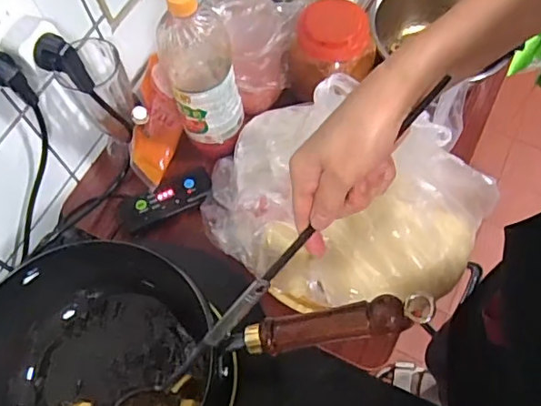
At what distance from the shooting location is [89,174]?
81.4cm

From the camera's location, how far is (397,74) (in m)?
0.361

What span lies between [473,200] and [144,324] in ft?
1.347

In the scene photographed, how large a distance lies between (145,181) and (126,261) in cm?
18.8

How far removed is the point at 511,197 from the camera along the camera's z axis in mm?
1553

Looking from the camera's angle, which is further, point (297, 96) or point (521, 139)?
point (521, 139)

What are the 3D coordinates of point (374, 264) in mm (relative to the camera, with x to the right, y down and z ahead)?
(121, 71, 633)

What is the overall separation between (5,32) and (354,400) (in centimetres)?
57.5

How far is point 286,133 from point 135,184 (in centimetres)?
24.5

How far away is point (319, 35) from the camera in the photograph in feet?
2.364

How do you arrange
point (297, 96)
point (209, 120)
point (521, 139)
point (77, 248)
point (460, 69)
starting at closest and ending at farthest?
point (460, 69)
point (77, 248)
point (209, 120)
point (297, 96)
point (521, 139)

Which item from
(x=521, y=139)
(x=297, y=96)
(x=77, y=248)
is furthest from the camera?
(x=521, y=139)

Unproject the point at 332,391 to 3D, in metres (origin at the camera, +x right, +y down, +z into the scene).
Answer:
(0.078, 0.238, 0.688)

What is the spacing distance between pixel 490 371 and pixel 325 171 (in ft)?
1.335

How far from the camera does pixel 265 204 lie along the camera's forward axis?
70.7 centimetres

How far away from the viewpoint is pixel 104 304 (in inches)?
23.63

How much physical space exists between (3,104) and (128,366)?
32.2 centimetres

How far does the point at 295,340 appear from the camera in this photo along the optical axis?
493 mm

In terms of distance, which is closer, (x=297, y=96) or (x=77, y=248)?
(x=77, y=248)

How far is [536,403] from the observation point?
61.1cm

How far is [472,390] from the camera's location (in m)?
0.648

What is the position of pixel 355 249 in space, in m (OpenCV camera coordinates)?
(0.100, 0.054, 0.633)

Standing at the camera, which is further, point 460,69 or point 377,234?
point 377,234
